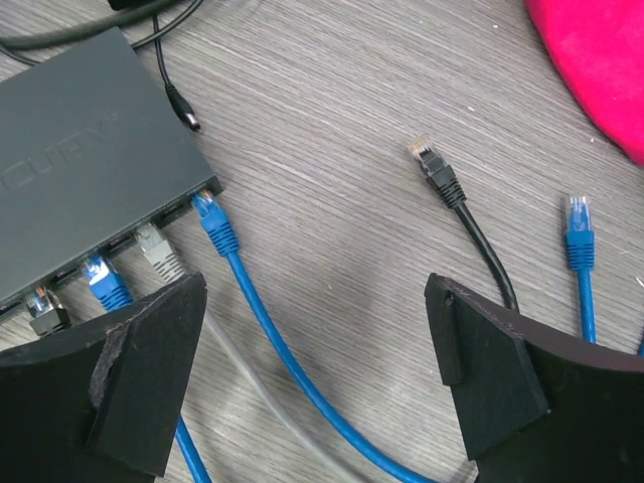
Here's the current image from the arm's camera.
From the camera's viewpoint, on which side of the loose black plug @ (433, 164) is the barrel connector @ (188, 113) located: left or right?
left
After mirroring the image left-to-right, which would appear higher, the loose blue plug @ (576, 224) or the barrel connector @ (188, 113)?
the barrel connector
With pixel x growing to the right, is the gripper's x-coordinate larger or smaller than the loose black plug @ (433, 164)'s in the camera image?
smaller
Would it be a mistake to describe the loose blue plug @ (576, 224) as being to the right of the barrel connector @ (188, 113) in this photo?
no
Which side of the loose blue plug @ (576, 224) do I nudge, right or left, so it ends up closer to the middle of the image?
right
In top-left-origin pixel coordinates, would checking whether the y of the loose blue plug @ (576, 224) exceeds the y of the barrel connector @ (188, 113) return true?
yes
